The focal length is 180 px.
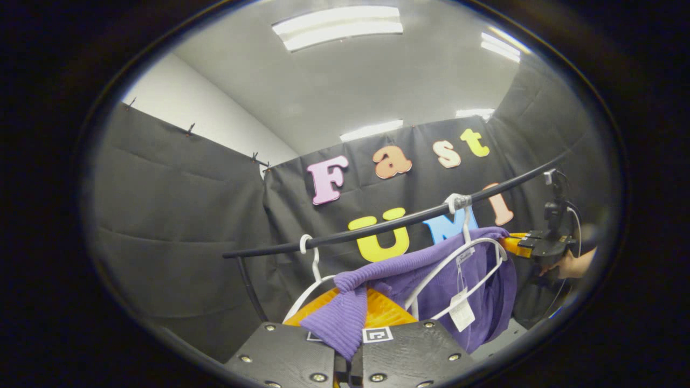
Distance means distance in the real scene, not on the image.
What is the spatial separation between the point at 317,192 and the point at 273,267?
0.596 meters

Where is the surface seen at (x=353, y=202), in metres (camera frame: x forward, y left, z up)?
(1.001, -0.055, -0.038)

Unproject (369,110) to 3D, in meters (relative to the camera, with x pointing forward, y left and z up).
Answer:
(2.272, -0.375, 1.460)

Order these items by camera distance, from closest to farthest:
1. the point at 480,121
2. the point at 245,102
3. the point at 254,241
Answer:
1. the point at 254,241
2. the point at 480,121
3. the point at 245,102

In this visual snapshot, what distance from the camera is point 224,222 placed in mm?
743

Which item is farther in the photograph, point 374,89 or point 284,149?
point 284,149

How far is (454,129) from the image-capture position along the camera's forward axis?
1.056 metres

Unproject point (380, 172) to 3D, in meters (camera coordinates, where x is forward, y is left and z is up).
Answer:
(1.043, -0.226, 0.172)

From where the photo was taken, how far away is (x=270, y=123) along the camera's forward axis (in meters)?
2.210

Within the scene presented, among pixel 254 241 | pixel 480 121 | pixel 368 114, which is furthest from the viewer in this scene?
pixel 368 114

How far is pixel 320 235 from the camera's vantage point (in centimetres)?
96.6

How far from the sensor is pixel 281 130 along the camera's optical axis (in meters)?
2.439

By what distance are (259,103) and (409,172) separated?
2.135 metres

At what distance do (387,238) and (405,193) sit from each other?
1.050ft

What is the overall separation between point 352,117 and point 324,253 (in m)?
2.292

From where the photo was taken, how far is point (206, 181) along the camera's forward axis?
71.5 cm

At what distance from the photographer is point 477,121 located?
1.034 meters

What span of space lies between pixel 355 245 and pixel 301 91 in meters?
2.118

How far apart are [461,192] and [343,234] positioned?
3.157 feet

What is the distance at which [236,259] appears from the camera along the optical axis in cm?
29.1

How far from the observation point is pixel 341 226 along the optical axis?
96.4cm

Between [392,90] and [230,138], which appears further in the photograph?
[392,90]

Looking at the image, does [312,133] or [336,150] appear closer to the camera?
[336,150]
